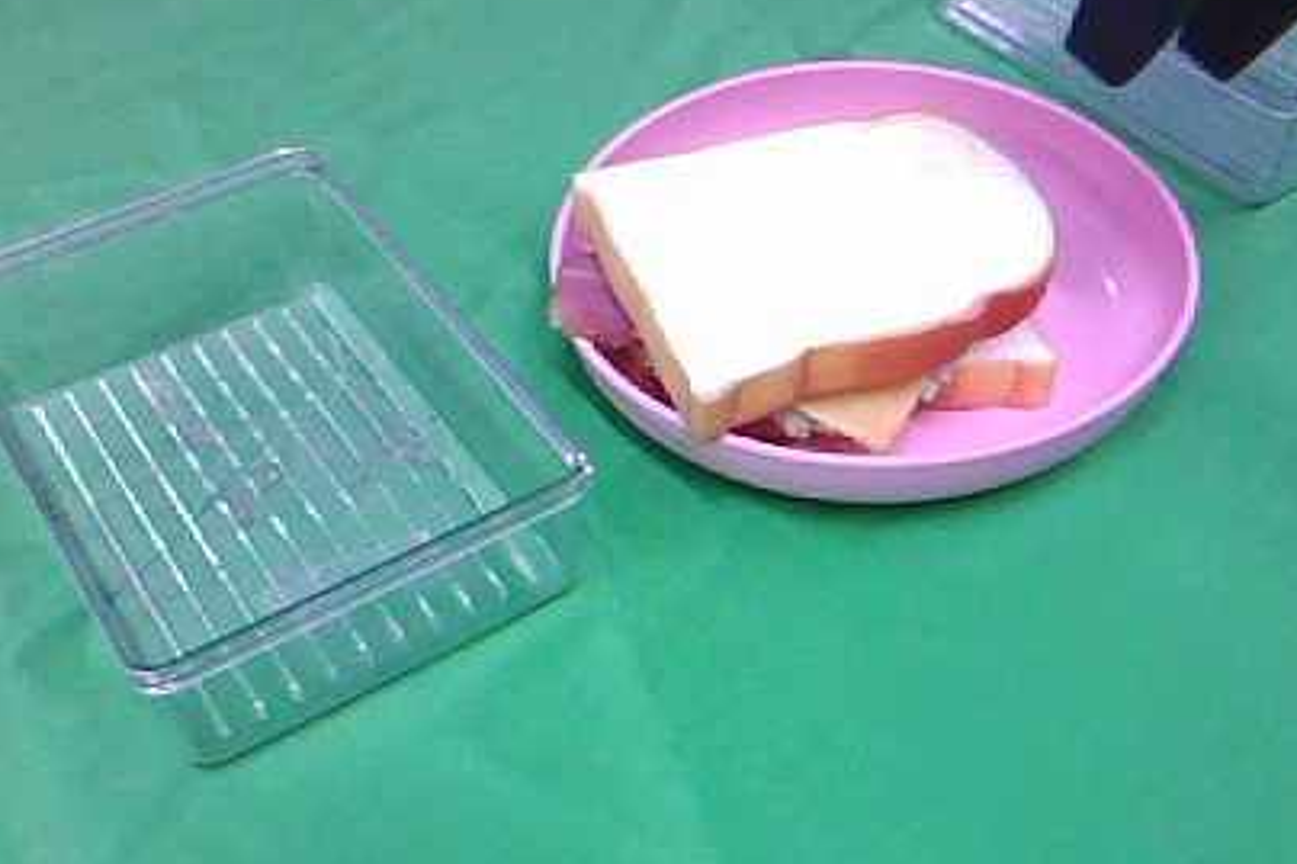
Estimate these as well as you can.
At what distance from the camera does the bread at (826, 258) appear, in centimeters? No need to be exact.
Its depth is about 49 cm.
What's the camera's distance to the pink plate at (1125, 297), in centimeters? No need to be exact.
The camera is 53 cm from the pink plate at (1125, 297).
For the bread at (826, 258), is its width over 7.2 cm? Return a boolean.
true
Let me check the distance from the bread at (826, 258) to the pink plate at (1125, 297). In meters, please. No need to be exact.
Around 0.12 m.
